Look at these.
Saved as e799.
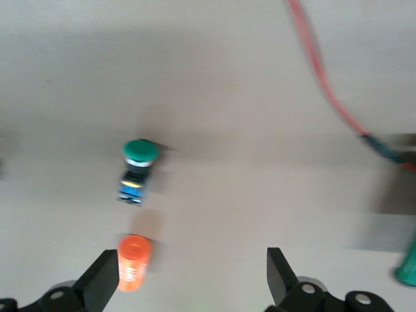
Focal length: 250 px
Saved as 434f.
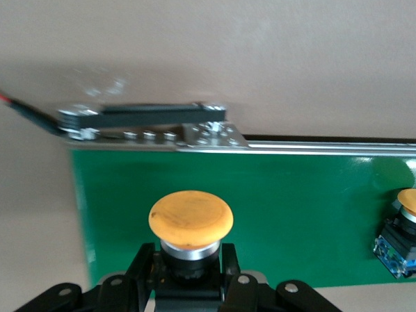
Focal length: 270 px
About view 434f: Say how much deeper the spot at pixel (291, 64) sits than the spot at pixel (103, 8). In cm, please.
approx. 3.8 centimetres

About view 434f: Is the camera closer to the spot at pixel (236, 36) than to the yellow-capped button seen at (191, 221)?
nope

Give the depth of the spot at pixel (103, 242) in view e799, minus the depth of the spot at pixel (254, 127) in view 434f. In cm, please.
13.6 centimetres

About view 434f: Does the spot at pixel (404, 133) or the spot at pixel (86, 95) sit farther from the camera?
the spot at pixel (404, 133)

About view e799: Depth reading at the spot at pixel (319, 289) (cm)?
approx. 10.3 centimetres

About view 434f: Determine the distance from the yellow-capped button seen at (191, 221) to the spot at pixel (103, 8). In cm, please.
approx. 19.2 centimetres

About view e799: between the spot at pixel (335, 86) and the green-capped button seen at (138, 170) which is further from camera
the green-capped button seen at (138, 170)

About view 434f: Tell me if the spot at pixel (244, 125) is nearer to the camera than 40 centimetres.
yep

